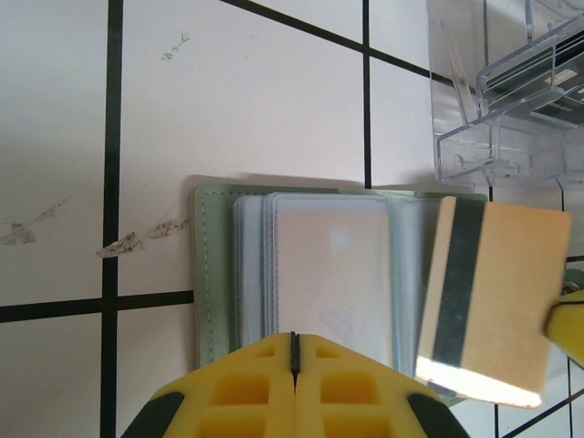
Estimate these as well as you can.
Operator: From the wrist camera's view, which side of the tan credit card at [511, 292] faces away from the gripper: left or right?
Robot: Right
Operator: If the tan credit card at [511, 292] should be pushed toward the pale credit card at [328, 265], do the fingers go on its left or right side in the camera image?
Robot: Right
